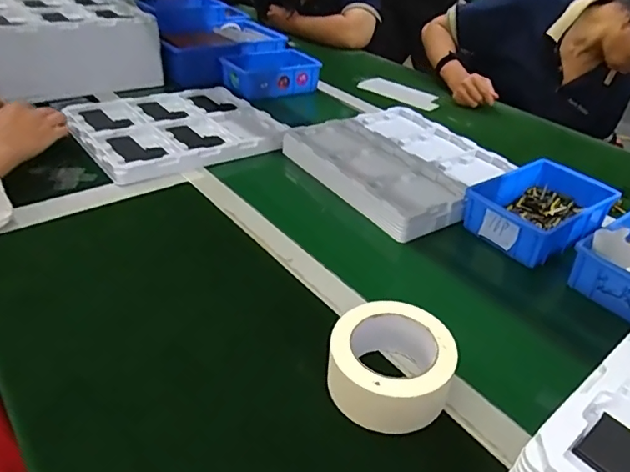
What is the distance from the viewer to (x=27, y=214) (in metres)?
0.679

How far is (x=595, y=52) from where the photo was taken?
44.32 inches

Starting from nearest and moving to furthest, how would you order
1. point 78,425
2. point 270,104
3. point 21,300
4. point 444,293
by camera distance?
1. point 78,425
2. point 21,300
3. point 444,293
4. point 270,104

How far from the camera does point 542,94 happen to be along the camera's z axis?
118.7cm

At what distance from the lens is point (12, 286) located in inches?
22.48

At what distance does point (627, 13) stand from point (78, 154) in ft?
3.662

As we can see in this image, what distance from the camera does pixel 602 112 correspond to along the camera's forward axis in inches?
48.16

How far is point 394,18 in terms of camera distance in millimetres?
2047

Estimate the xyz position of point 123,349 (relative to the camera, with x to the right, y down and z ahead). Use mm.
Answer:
(-178, 107, 483)

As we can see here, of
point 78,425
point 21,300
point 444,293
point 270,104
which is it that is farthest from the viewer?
point 270,104

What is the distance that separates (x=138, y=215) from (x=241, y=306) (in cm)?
24.4

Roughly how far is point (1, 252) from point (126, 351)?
0.848 feet

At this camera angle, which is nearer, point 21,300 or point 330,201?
point 21,300

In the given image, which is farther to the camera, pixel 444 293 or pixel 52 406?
pixel 444 293

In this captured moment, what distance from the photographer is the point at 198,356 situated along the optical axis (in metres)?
0.480

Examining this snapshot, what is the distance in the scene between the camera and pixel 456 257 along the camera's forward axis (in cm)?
71.9

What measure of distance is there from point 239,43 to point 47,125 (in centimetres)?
51.5

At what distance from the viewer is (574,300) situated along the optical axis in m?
0.613

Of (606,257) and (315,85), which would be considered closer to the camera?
(606,257)

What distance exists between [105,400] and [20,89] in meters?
0.814

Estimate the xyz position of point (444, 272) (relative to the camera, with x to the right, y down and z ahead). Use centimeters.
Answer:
(19.4, 5.4, 74.1)

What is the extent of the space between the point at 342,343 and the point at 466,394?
0.128m

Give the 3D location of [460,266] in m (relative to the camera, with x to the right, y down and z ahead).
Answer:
(0.214, 0.045, 0.726)
